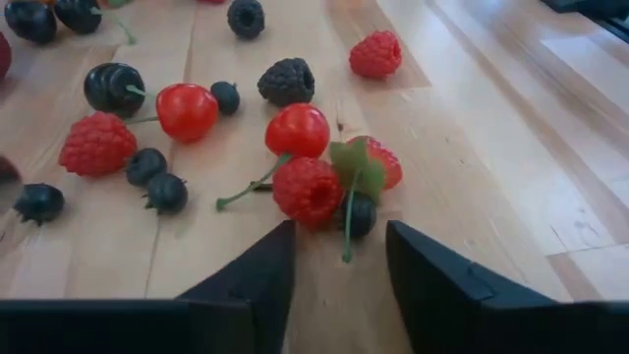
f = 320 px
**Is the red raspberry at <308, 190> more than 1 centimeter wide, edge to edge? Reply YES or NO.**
YES

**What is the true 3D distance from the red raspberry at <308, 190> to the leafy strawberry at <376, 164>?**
Around 2.5 centimeters

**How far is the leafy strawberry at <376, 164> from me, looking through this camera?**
Around 10.8 centimeters

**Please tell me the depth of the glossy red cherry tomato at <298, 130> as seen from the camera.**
Around 12.1 centimeters

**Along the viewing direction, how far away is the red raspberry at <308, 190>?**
Around 10.4 centimeters

